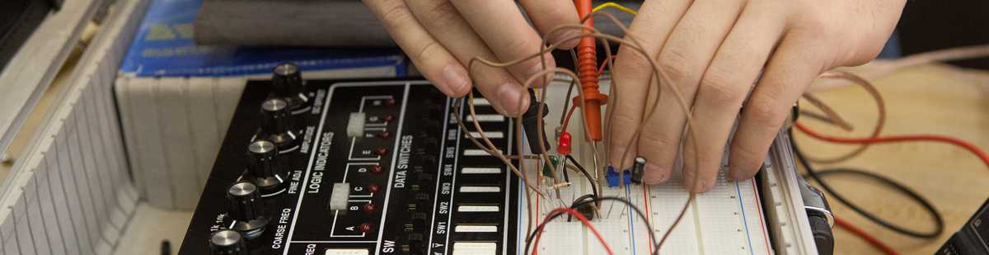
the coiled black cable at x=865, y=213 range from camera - 55.0 cm
